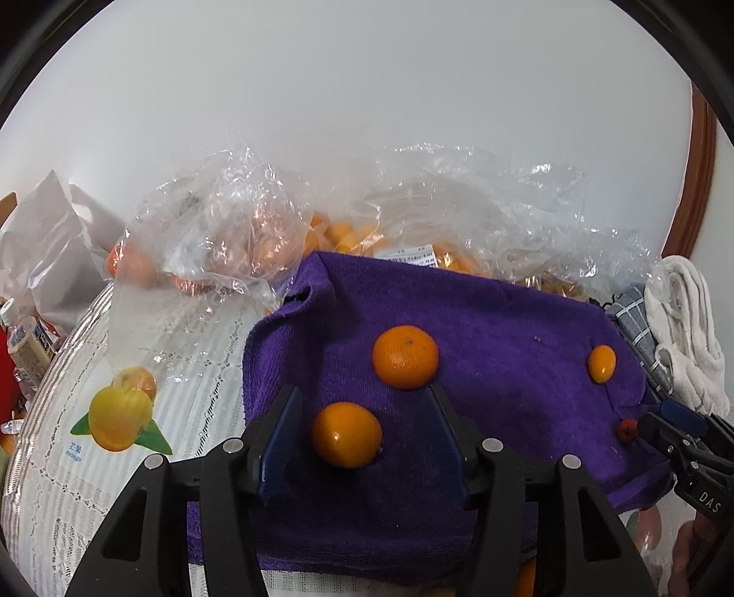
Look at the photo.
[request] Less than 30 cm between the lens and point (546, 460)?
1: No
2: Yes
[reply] 2
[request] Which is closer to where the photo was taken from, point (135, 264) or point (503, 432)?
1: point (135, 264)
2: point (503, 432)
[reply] 2
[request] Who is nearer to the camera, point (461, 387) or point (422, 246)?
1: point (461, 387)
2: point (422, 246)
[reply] 1
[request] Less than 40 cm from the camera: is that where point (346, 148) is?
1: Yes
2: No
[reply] 1
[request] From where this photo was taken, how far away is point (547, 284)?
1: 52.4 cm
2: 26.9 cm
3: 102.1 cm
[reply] 2
